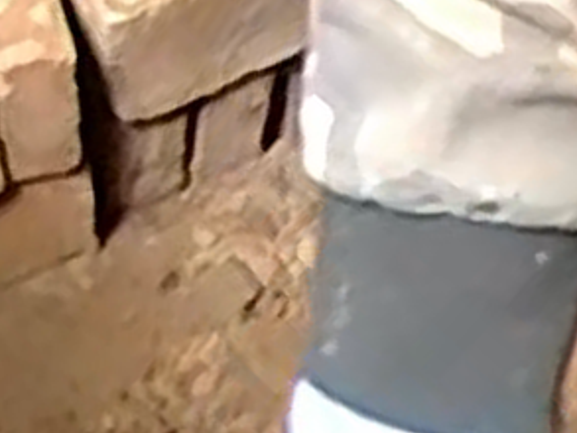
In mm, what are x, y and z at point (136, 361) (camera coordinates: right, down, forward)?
(-101, 97, 1060)

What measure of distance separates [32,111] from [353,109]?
0.60 meters

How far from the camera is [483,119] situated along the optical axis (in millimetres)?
371

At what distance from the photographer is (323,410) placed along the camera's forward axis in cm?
42.4

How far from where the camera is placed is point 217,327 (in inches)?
42.31

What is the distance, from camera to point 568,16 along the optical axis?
0.36 m

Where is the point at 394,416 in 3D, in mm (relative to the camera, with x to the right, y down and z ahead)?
(26, 49, 401)

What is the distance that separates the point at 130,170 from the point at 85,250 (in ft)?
0.22

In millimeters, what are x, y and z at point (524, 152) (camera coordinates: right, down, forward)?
(54, -15, 377)

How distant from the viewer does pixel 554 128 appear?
1.258 ft

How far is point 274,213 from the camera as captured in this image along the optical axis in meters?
1.13

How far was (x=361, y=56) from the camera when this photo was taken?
1.285 feet

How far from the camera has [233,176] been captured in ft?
3.83

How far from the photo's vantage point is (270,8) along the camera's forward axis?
40.84 inches

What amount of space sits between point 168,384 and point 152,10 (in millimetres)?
248

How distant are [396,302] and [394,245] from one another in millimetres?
15

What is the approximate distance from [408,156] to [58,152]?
0.66 m

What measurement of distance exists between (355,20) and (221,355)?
0.70 meters
